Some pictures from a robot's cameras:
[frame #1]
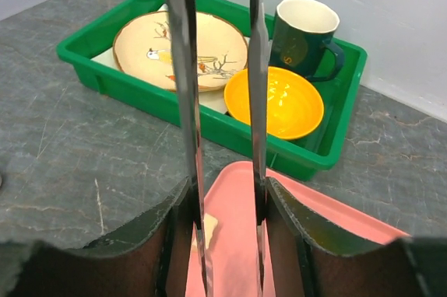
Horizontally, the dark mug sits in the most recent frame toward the right.
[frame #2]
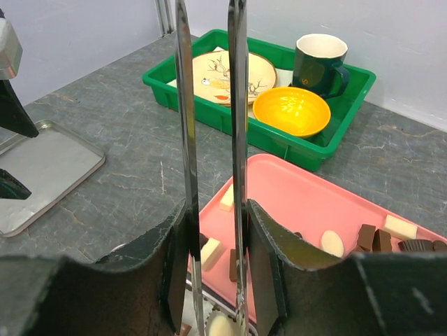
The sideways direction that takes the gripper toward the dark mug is right.
